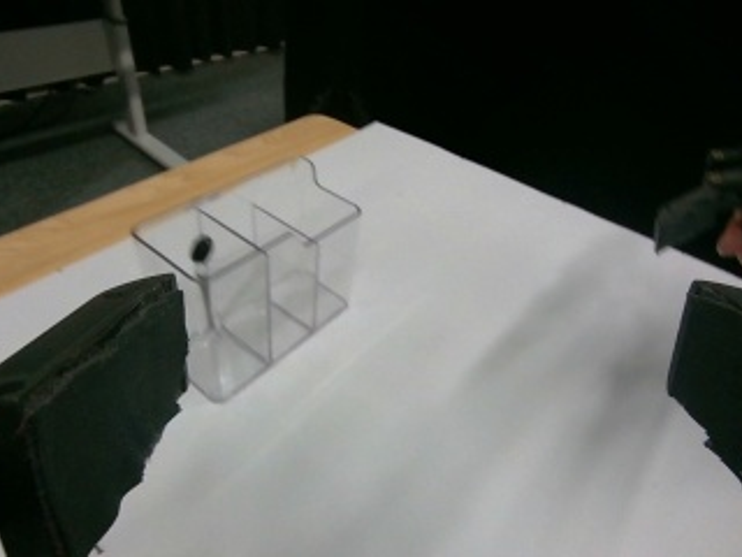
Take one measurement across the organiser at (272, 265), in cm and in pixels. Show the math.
Physical size: about 11.0 cm
Edge pixels: (232, 188), (296, 345)
Size in pixels = sqrt((296 - 232)^2 + (345 - 188)^2) = 170 px
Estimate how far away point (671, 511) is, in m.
0.29
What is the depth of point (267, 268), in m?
0.27
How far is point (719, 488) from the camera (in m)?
0.31
